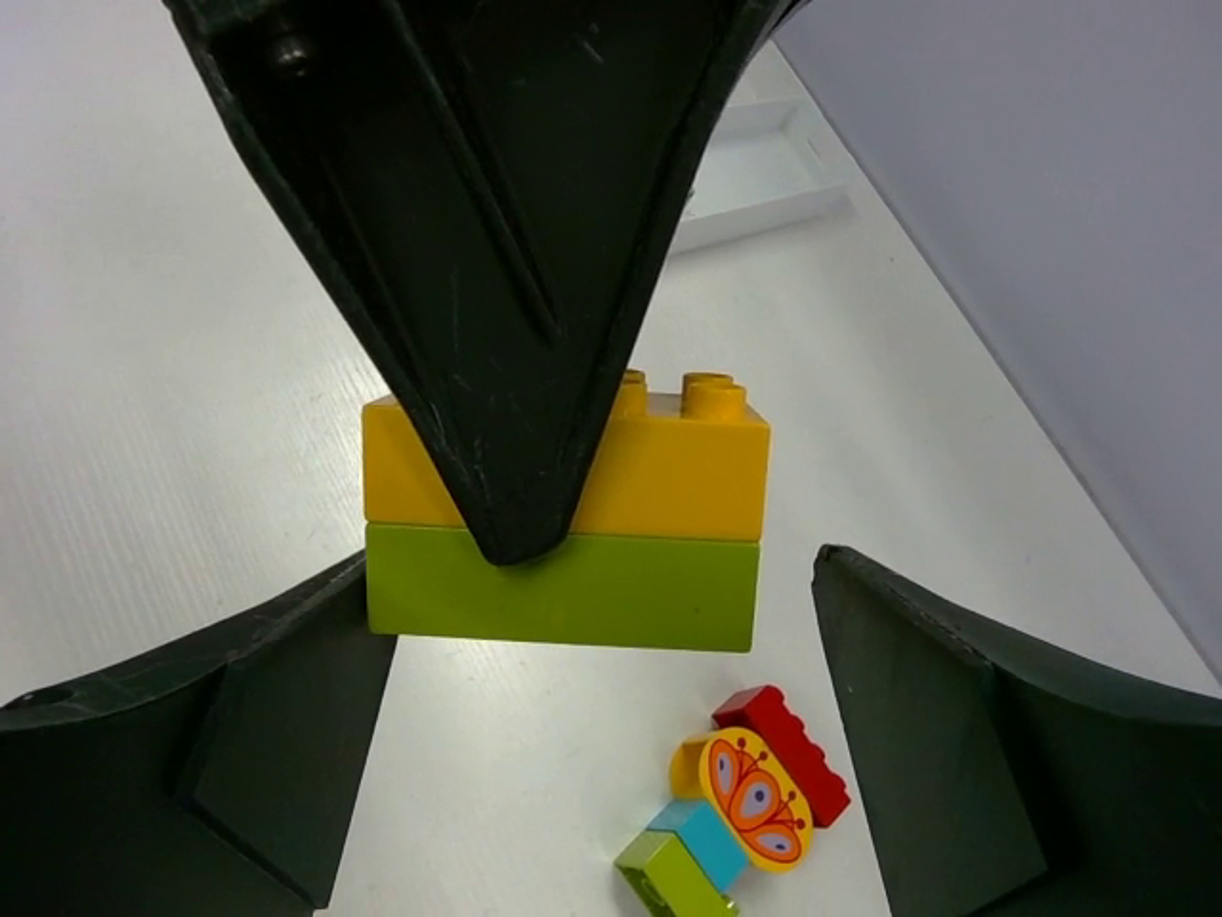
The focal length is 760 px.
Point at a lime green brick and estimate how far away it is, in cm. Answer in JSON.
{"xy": [604, 591], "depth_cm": 12.0}
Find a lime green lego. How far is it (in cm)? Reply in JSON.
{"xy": [669, 879], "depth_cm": 29.5}
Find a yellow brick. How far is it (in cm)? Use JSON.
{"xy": [680, 463], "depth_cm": 11.6}
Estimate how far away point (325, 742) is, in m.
0.112
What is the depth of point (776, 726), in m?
0.338
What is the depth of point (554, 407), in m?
0.106
